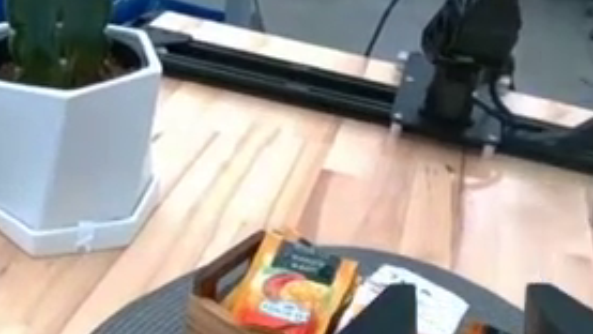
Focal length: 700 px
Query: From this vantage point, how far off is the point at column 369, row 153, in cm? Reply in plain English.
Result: Relative to the camera, the point at column 369, row 153 sits at a depth of 73.7 cm.
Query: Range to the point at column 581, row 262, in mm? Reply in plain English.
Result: The point at column 581, row 262 appears at a camera distance of 612 mm.
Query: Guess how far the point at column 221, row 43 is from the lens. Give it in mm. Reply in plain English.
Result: The depth of the point at column 221, row 43 is 905 mm.
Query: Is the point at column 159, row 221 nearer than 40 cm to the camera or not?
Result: no
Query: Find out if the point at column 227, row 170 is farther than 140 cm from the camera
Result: no
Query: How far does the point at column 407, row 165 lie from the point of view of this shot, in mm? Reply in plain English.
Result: Relative to the camera, the point at column 407, row 165 sits at a depth of 725 mm.
